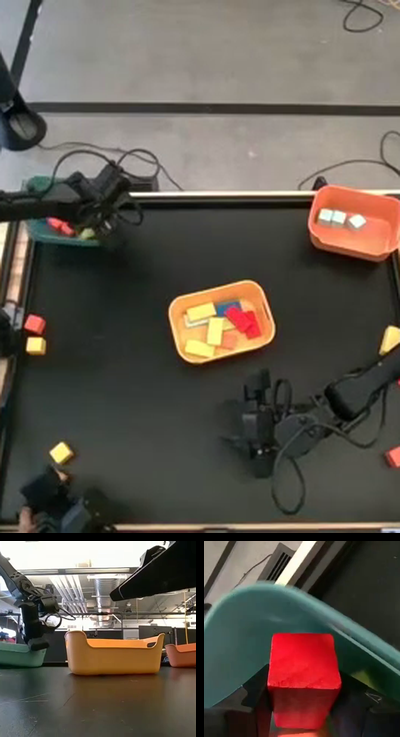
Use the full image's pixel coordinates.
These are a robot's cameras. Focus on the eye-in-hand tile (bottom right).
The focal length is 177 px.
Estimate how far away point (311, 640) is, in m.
0.085
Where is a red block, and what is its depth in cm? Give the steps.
Location: (303, 669)
Endpoints: (267, 681), (341, 681)
Size in the image = 341 - 267 = 74 px
Real size ≈ 3.0 cm
Depth = focal length × real size / size in the image = 177 × 3.0 / 74 = 7.2 cm
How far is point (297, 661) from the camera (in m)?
0.078
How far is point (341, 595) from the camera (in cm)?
12.9
